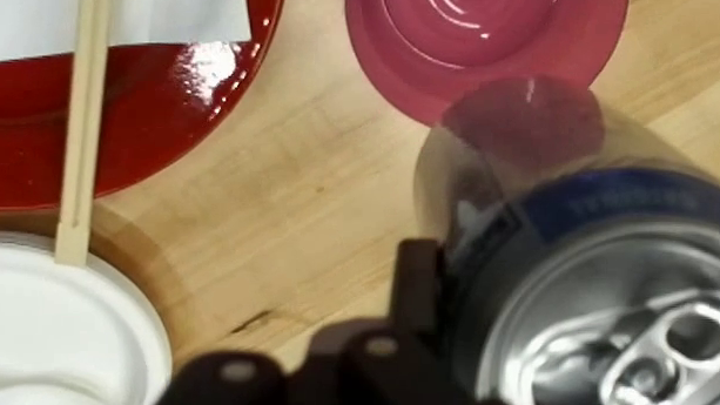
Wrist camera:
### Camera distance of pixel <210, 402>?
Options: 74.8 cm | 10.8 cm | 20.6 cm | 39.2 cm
10.8 cm

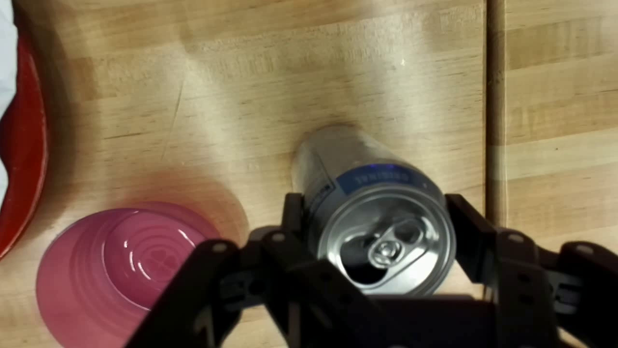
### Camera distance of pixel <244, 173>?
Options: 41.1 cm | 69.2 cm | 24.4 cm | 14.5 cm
24.4 cm

